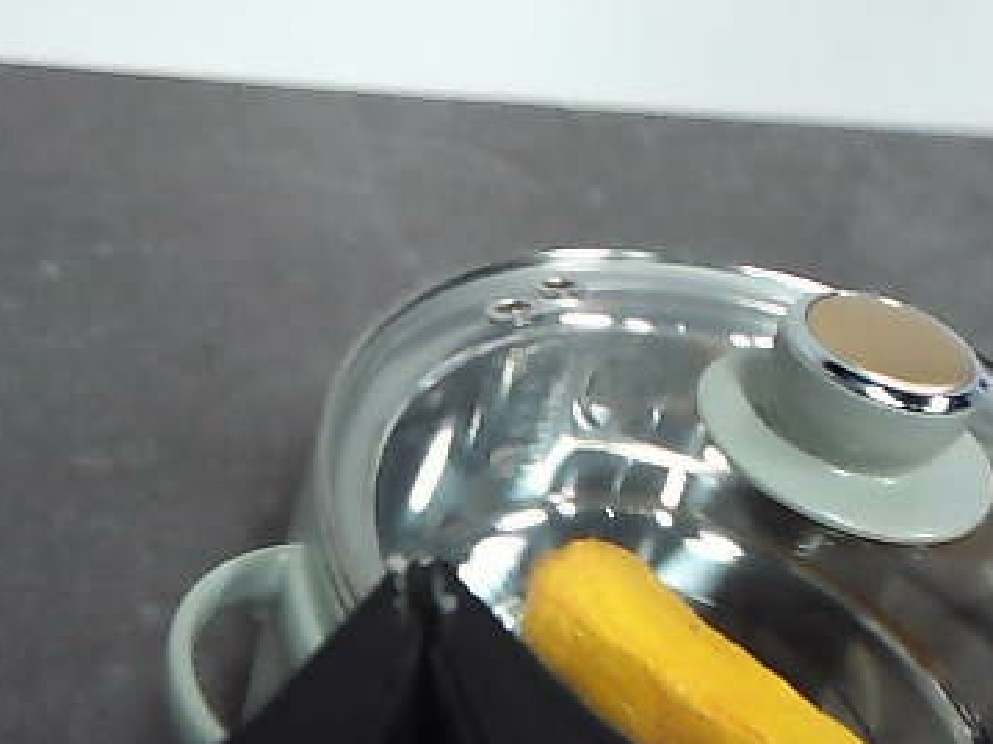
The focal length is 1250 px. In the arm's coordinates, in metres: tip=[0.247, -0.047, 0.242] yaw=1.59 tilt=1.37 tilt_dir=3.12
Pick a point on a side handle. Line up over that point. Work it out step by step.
Side handle: at (230, 640)
Where the gripper would land: below the image
Error right in the image ≈ -0.022 m
Error up in the image ≈ 0.207 m
Image right, in the arm's axes = (cos(yaw), sin(yaw)) = (cos(1.59), sin(1.59)) = (-0.019, 1.000)
Image up, in the arm's axes = (-sin(yaw), cos(yaw)) = (-1.000, -0.019)
Move = error right * image right + error up * image up = -0.022 * (-0.019, 1.000) + 0.207 * (-1.000, -0.019) = (-0.207, -0.026) m
Goal = tip + move = (0.247, -0.047) + (-0.207, -0.026) = (0.040, -0.073) m
Distance to move = sqrt((-0.207)^2 + (-0.026)^2) = 0.209 m
Already lined up (within 0.02 m)? 0.209 >= 0.02, so no
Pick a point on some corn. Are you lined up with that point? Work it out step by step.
Corn: at (715, 701)
Where the gripper would land: below the image
Error right in the image ≈ 0.106 m
Error up in the image ≈ 0.131 m
Image right, in the arm's axes = (cos(yaw), sin(yaw)) = (cos(1.59), sin(1.59)) = (-0.019, 1.000)
Image up, in the arm's axes = (-sin(yaw), cos(yaw)) = (-1.000, -0.019)
Move = error right * image right + error up * image up = 0.106 * (-0.019, 1.000) + 0.131 * (-1.000, -0.019) = (-0.133, 0.104) m
Goal = tip + move = (0.247, -0.047) + (-0.133, 0.104) = (0.114, 0.057) m
Distance to move = sqrt((-0.133)^2 + 0.104^2) = 0.169 m
Lined up (within 0.02 m)? 0.169 >= 0.02, so no
